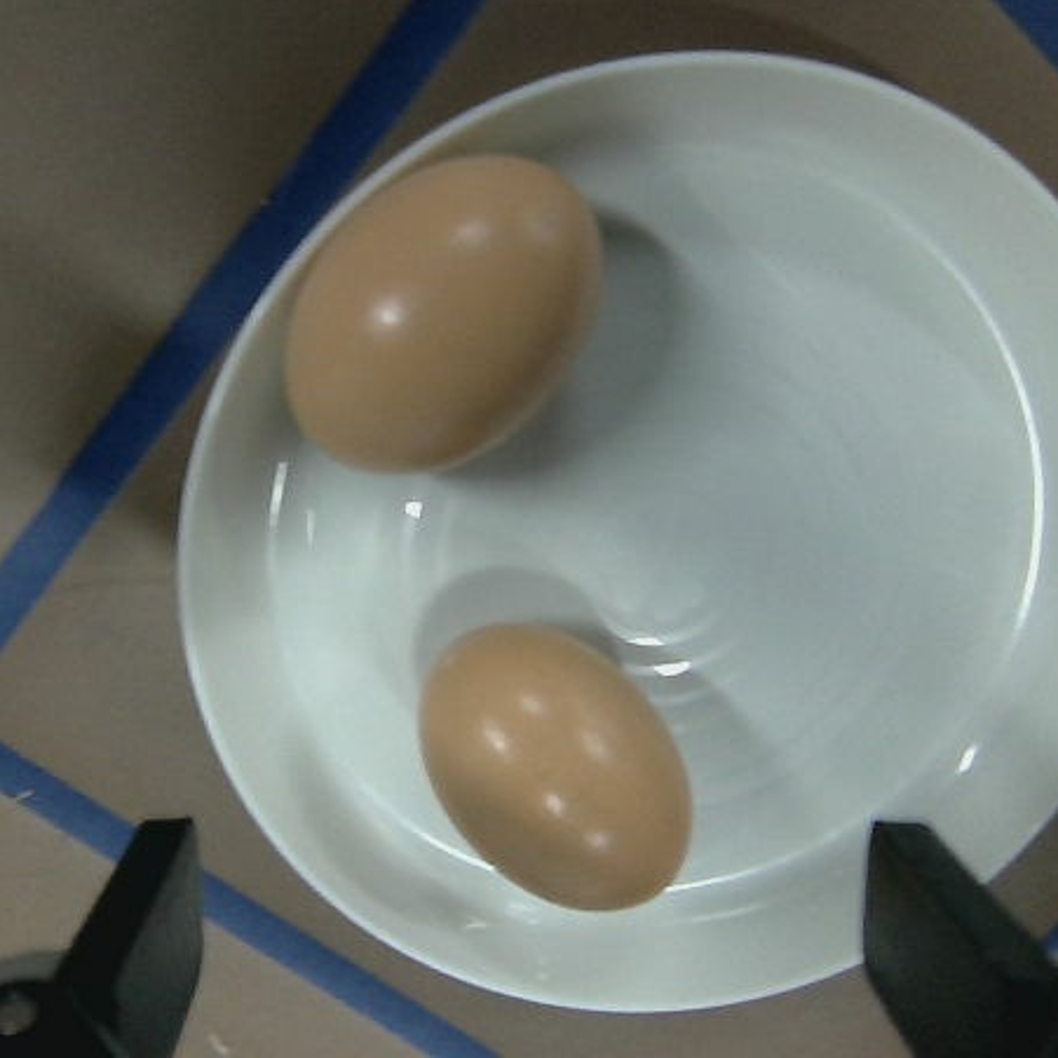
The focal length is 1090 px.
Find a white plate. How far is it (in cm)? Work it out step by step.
Location: (878, 399)
Endpoints: (668, 55), (668, 1009)
Size in pixels = 1009 - 55 = 954 px
Physical size: about 19.0 cm
Distance = focal length * physical size / size in pixels = 1090 * 19.0 / 954 = 21.7 cm
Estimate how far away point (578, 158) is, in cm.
18.8
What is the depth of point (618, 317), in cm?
20.1
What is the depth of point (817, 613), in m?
0.221
